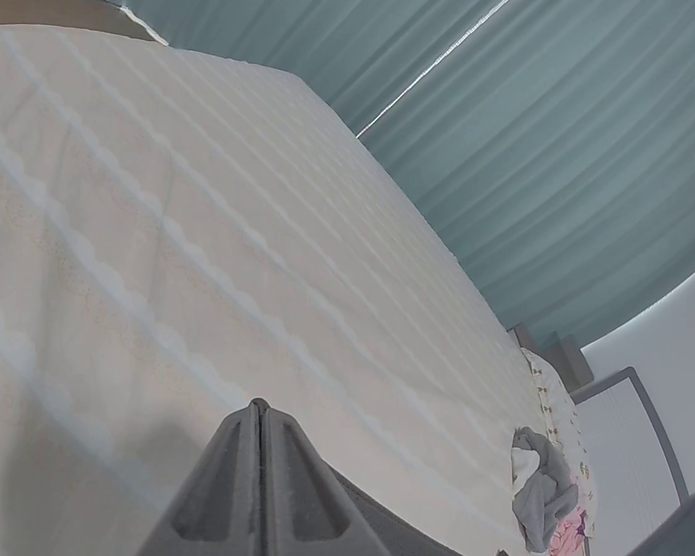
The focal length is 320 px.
Between point (x=333, y=369) and point (x=346, y=307), the one closer to the camera is point (x=333, y=369).
Between point (x=223, y=176) and point (x=313, y=375), the one closer to the camera is point (x=313, y=375).
The real-world distance between point (x=223, y=176) and point (x=323, y=421) is approximately 26.6 centimetres.
The direct distance between point (x=333, y=369) and point (x=313, y=375) works out to 3.0 centimetres.
Point (x=346, y=307) and point (x=351, y=465) sit about 17.6 centimetres from each other.
Point (x=322, y=392) sits 27.1 centimetres from the camera.
